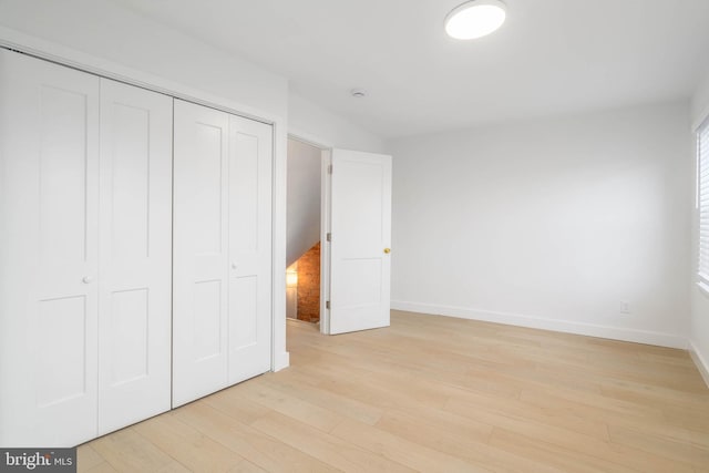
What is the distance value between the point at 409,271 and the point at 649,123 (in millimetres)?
3205

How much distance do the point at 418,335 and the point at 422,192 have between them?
6.83ft

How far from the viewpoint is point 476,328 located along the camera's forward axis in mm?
3922

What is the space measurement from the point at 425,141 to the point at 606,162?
2.15 meters

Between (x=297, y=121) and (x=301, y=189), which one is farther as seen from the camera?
(x=301, y=189)

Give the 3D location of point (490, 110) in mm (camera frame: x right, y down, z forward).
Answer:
(1522, -1416, 3572)

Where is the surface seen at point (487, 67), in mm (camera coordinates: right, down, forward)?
(1075, -1365, 2566)

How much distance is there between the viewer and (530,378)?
8.51 ft

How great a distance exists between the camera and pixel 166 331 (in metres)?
2.05

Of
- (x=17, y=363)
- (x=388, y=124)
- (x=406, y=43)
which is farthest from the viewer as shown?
(x=388, y=124)

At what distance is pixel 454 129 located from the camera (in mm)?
4348

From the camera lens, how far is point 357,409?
2.12 meters

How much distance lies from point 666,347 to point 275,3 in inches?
184

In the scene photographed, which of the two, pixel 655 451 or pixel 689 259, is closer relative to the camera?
pixel 655 451

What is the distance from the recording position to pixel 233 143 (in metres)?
2.37

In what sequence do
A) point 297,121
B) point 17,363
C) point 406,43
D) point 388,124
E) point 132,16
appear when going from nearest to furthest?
1. point 17,363
2. point 132,16
3. point 406,43
4. point 297,121
5. point 388,124

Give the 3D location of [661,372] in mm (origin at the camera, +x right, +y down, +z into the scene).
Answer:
(2597, 1151, 2691)

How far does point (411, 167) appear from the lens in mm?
4781

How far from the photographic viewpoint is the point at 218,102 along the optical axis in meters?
2.25

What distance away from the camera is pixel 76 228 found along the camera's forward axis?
5.52ft

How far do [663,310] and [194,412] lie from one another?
4444 mm

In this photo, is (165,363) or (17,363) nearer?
(17,363)

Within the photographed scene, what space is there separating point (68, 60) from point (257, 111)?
112cm
